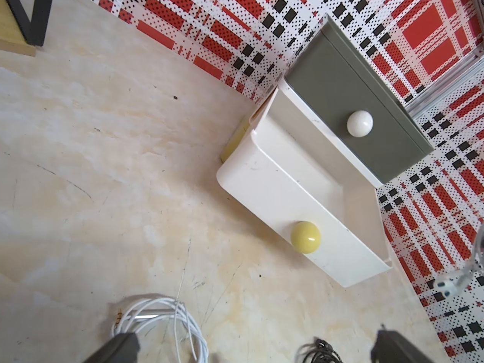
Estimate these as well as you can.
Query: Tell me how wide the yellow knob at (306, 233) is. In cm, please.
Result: 2.7
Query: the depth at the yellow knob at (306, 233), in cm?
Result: 23.6
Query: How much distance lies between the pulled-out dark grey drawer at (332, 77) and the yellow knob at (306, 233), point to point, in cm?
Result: 17.4
